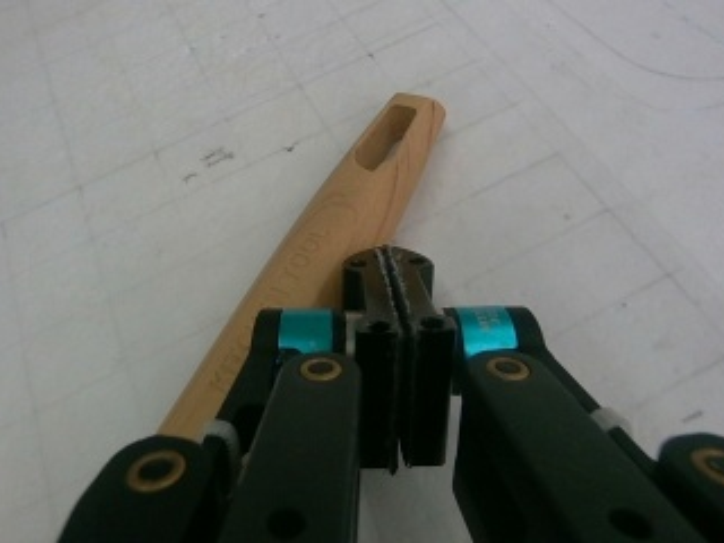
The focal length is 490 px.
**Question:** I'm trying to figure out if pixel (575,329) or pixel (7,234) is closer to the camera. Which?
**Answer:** pixel (575,329)

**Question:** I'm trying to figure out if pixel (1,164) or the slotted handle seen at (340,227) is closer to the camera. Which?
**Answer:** the slotted handle seen at (340,227)

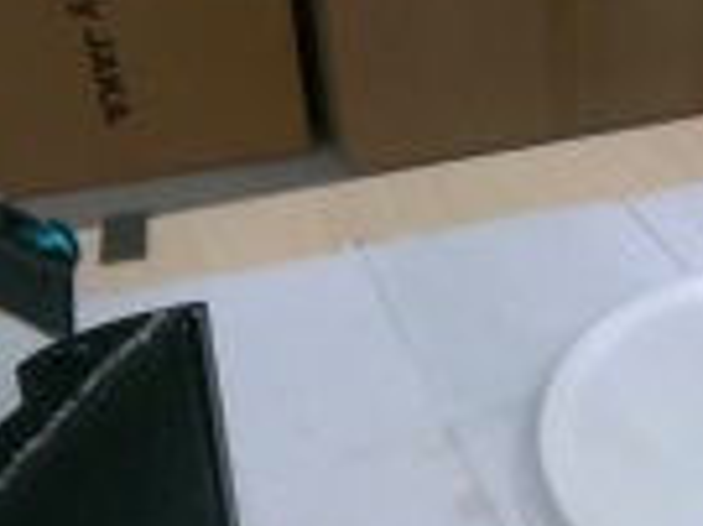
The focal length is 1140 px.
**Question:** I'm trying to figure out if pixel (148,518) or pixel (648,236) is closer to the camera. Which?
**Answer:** pixel (148,518)

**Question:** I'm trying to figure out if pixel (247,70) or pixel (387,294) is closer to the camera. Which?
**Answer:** pixel (387,294)

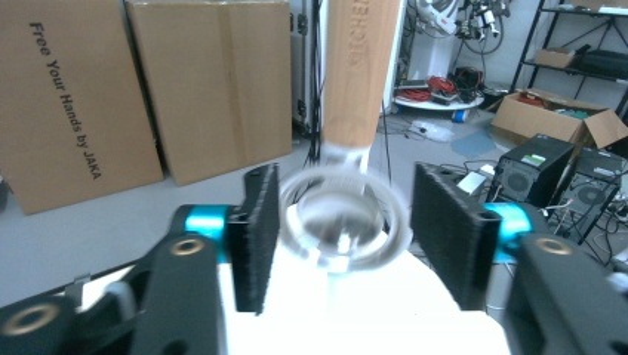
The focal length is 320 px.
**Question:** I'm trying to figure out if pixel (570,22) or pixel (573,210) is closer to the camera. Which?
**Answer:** pixel (573,210)

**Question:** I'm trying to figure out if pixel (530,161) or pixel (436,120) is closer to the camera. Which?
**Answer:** pixel (530,161)

